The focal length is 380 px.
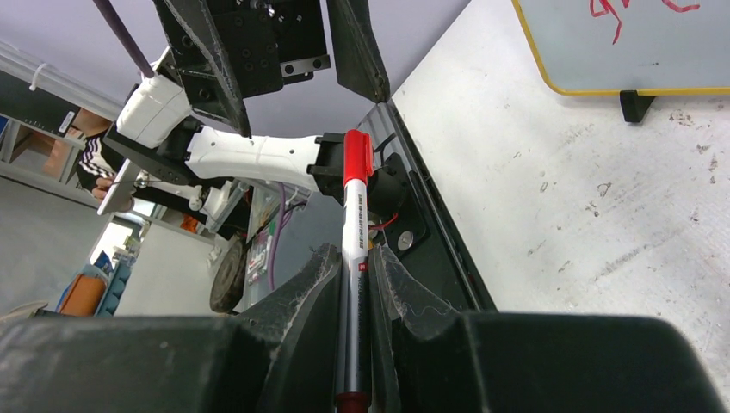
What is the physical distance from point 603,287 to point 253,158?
1.406 ft

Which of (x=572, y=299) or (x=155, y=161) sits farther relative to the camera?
(x=155, y=161)

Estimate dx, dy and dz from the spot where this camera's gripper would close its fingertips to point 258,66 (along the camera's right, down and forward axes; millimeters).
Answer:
(-63, -107, 87)

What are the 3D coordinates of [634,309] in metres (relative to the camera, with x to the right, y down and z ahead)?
(0.207, 0.079, 0.281)

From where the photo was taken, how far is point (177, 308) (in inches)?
103.59

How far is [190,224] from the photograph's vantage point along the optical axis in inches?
123.91

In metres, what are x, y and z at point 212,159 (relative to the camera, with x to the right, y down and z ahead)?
(-0.211, -0.065, 0.523)

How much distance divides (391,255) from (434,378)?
0.083 meters

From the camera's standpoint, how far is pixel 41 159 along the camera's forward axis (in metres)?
2.643

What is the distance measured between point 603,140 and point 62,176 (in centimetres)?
333.7

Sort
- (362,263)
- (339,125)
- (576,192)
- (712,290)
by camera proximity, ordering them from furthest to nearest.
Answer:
(339,125) > (576,192) > (712,290) > (362,263)

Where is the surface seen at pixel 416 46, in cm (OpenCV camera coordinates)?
(10.4, -31.0, 72.1)

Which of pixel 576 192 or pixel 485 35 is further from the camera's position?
pixel 485 35

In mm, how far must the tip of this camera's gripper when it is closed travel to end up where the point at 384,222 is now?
427

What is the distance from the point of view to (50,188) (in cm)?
271.0

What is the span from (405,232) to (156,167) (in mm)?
363

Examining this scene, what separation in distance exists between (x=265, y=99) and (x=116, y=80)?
26.3 centimetres

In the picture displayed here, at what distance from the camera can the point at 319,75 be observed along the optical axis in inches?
28.82

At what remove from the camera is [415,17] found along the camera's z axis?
27.04 inches

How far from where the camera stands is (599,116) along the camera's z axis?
37.0 centimetres

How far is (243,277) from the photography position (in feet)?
5.026

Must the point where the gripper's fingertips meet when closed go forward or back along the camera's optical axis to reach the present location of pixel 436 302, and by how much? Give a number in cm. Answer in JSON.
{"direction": "back", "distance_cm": 6.3}

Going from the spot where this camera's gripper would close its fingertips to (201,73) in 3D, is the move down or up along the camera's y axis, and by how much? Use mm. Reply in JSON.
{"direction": "up", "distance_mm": 94}

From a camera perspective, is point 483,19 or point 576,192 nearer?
point 576,192

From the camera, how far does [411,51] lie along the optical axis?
72.6cm

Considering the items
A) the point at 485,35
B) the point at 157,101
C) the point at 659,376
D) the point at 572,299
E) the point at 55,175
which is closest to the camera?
the point at 659,376

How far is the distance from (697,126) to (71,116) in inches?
41.43
